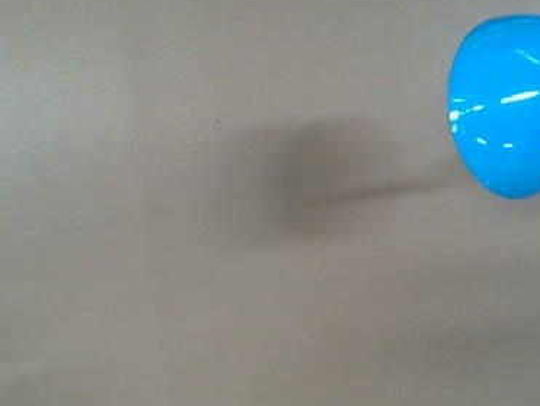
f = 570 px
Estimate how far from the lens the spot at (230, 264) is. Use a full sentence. The range from the camera to the spot at (230, 264) is 59.1 centimeters.
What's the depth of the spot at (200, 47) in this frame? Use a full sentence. The spot at (200, 47) sits 57.2 centimeters from the camera.
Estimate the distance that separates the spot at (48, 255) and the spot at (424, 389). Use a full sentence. The real-world distance between the spot at (48, 255) and the spot at (424, 389) is approximately 42.9 centimeters.
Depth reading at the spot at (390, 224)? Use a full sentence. The photo places the spot at (390, 224) at a depth of 59.2 centimeters.
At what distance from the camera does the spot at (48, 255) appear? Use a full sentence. The spot at (48, 255) sits 58.5 centimeters from the camera.
